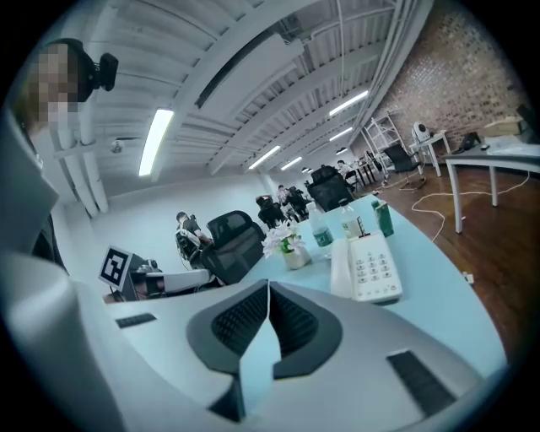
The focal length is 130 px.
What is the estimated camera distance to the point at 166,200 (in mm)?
2376

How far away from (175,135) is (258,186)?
3410mm

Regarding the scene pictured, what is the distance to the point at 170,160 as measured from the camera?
2354 mm

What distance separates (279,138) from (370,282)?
14.648 feet

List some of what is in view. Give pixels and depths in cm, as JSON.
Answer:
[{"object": "telephone", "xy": [371, 267], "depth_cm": 25.3}]

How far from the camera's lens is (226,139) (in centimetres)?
280.3

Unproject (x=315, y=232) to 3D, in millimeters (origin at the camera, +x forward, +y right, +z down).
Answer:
(455, 166, 64)

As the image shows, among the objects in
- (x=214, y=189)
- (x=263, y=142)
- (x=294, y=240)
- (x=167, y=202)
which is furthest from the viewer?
(x=263, y=142)

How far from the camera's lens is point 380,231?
30.9cm

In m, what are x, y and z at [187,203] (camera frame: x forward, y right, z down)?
(2.721, -1.966, -0.274)

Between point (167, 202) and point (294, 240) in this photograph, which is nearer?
point (294, 240)

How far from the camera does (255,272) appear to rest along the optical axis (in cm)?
66.3

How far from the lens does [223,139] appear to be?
2740 mm

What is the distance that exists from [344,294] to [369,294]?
0.182ft

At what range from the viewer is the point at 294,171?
476.7 centimetres

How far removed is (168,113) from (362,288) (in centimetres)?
191.1

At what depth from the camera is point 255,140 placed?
11.228ft

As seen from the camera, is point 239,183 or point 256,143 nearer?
point 256,143
